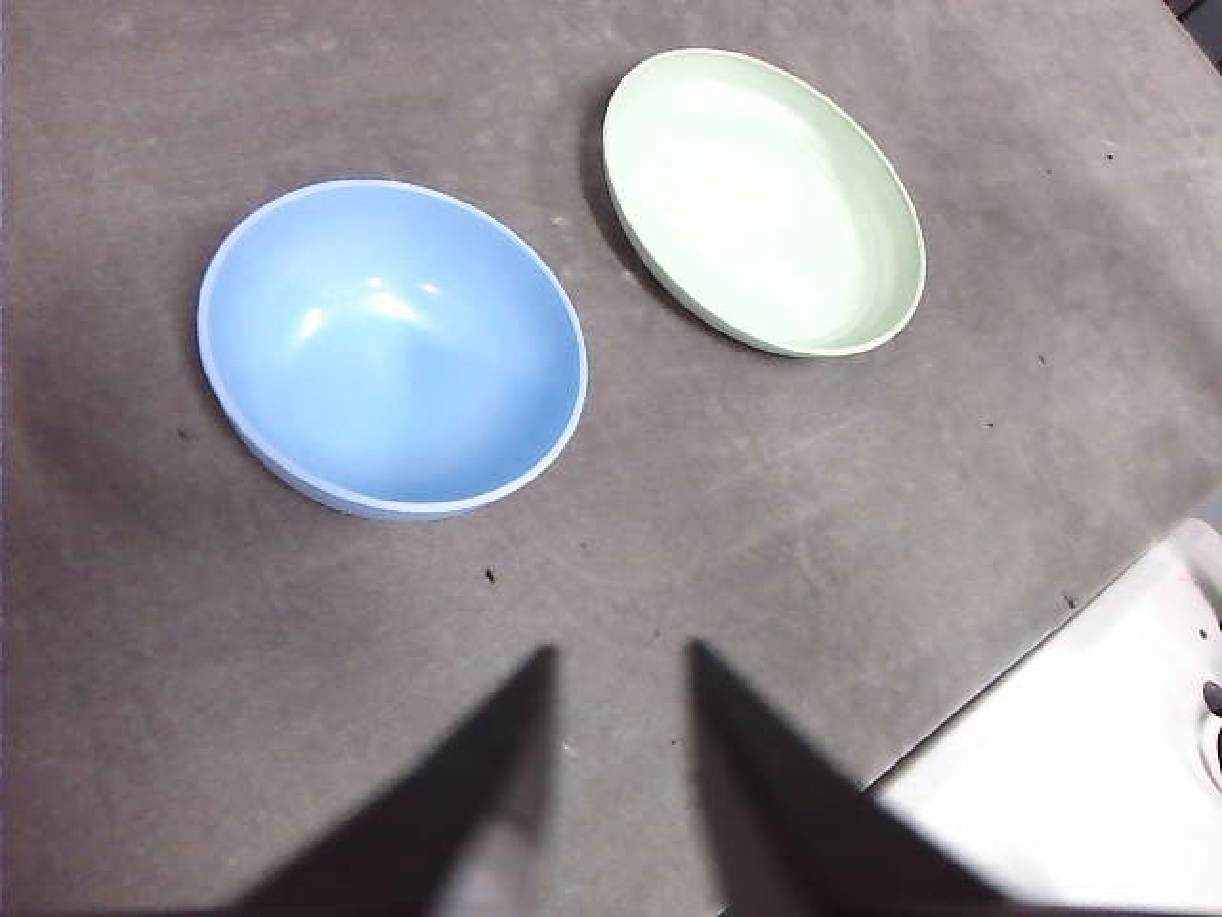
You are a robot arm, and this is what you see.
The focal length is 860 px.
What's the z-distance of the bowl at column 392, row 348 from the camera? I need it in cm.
Roughly 35.4cm.
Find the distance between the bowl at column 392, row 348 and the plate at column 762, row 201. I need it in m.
Roughly 0.245m.
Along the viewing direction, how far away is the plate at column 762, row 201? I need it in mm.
Roughly 494mm.
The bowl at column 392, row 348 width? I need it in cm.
Roughly 13.6cm.
